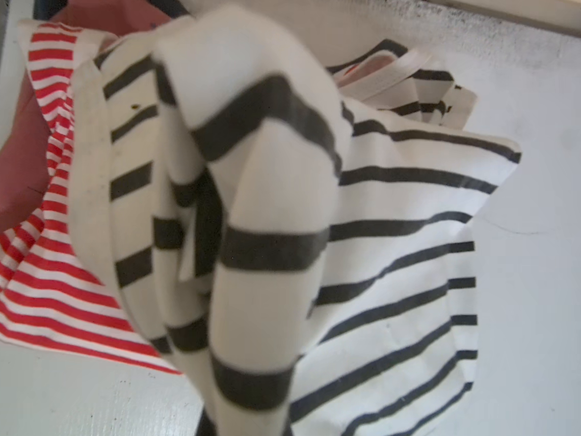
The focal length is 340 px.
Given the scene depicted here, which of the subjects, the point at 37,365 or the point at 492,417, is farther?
the point at 492,417

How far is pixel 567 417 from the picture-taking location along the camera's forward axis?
307mm

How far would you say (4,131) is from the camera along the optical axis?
0.207 meters

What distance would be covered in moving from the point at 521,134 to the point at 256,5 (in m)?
0.221

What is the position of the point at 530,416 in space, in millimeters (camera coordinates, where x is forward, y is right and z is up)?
(301, 183, -143)

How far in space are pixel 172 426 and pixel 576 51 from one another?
0.406 metres

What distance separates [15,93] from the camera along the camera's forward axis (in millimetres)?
207

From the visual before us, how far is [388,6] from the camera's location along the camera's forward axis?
0.259 metres

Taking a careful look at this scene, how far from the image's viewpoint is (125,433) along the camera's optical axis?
23.9cm

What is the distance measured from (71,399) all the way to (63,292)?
0.371 feet

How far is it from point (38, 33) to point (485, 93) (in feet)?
1.001

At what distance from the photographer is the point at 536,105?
28.8cm

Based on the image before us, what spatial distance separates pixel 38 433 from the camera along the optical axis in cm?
22.6

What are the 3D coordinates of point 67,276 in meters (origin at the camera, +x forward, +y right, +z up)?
(0.165, -0.117, -0.029)

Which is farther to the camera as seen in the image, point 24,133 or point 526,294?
point 526,294

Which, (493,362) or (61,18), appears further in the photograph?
(493,362)

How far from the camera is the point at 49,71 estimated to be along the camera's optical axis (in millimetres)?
168

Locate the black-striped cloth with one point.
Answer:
[259, 214]
